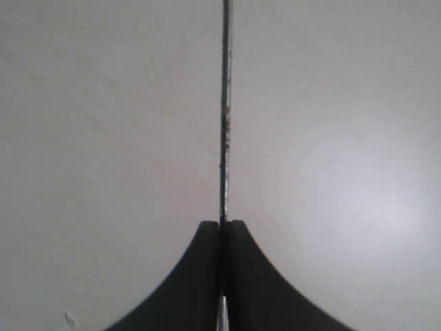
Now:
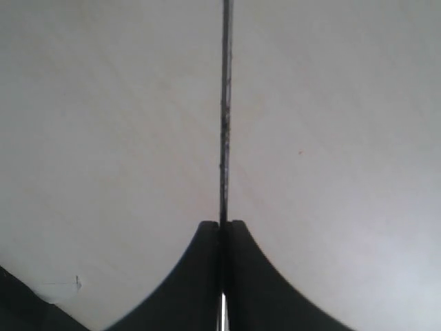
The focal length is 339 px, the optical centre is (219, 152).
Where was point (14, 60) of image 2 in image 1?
out of view
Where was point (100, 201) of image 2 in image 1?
[62, 223]
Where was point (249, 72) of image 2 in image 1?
[167, 32]
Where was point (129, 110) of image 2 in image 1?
[57, 113]
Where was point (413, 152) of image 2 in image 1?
[334, 62]
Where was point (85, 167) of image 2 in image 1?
[31, 193]
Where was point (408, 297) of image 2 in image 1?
[374, 194]
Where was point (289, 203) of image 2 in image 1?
[249, 150]
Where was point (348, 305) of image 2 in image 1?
[330, 223]
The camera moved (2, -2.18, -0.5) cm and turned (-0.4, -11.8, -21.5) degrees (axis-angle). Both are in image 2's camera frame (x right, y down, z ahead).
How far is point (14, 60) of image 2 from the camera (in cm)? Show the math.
In image 1: out of view, so can't triangulate
Depth by eye ≈ 20.3 cm
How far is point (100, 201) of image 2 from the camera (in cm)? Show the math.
In image 1: (62, 223)
Lens distortion: small
Without the rotation = (62, 223) rotated by (0.4, 11.8, 21.5) degrees = (126, 170)
Parallax in y = 170 − 201 = -31 px
Pixels from centre = 170 − 152 = 18 px
Depth = (focal length × move down − pixels from centre × move ahead) / parallax = (339 × (-2.18) − 18 × (-0.5)) / (-31) = (-739.02 − (-9)) / (-31) = -730.02 / (-31) = 23.5 cm
